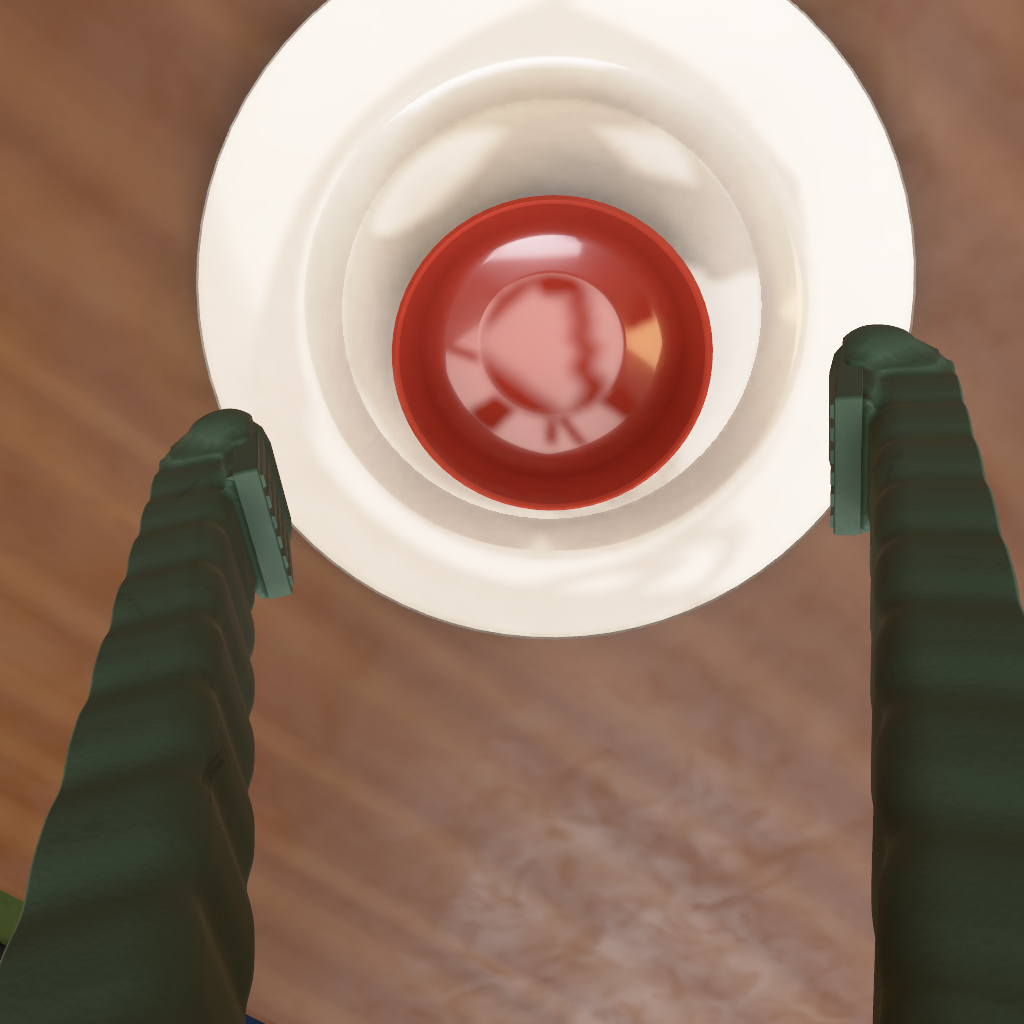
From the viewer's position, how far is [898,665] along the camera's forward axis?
0.343 ft

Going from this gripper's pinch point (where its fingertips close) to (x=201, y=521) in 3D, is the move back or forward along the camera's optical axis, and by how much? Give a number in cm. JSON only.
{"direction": "back", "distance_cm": 5.4}

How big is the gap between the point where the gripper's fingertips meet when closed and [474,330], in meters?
0.136

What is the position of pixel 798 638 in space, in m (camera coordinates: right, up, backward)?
(0.137, -0.060, -0.422)

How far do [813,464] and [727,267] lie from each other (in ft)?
0.291

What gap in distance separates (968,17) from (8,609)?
0.482 meters

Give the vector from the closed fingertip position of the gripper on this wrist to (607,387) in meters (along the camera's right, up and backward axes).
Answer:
(0.030, 0.033, -0.131)

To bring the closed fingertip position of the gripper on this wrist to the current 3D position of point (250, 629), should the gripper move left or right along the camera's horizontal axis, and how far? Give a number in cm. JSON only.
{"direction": "left", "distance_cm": 6.2}

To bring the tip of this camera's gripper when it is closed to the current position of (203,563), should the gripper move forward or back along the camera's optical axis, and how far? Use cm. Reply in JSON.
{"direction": "back", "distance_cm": 7.2}

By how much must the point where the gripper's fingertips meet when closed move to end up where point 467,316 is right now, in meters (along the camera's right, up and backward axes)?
(-0.027, 0.059, -0.119)

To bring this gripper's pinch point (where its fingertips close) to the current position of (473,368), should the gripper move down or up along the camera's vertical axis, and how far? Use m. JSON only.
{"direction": "up", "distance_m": 0.040}

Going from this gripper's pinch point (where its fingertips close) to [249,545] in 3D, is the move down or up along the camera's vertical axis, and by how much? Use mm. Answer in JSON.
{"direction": "down", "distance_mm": 26}

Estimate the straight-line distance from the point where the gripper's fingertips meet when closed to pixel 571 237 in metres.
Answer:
0.134

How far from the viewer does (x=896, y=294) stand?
0.338m

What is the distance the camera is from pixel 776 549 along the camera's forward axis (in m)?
0.384

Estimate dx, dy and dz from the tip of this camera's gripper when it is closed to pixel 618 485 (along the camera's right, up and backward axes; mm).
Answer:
(33, -8, -120)

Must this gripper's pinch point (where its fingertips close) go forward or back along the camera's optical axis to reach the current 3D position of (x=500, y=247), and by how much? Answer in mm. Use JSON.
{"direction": "forward", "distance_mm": 105}

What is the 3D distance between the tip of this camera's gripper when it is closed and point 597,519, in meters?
0.164

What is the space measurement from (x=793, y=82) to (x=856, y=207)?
0.165ft

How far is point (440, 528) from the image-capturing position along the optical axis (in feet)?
1.282
